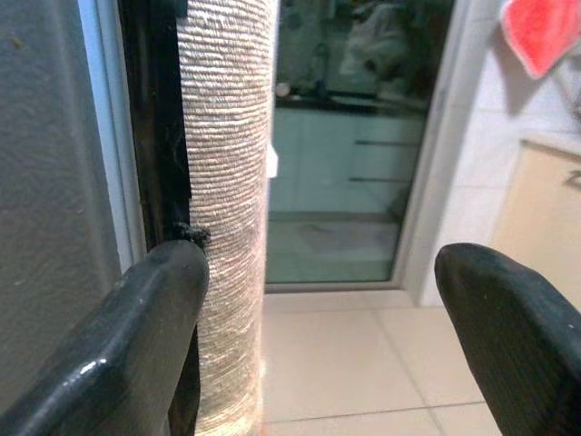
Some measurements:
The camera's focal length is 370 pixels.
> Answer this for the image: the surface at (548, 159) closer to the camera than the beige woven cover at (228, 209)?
No
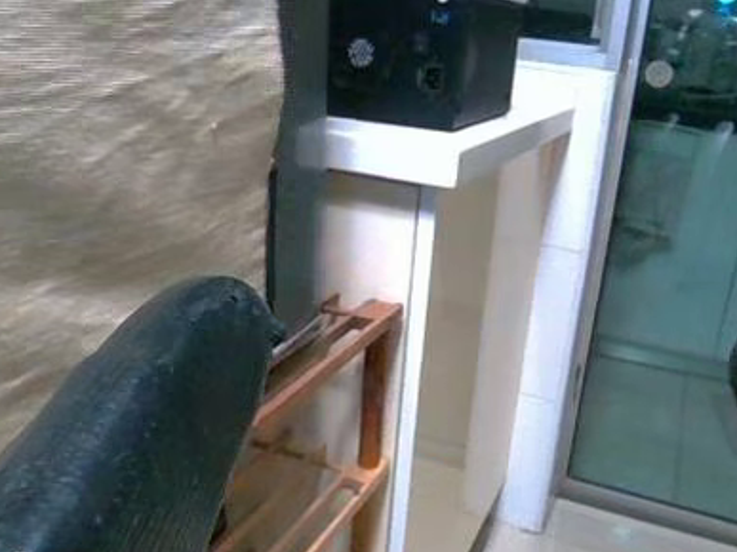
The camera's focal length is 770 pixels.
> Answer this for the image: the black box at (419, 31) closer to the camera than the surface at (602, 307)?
Yes
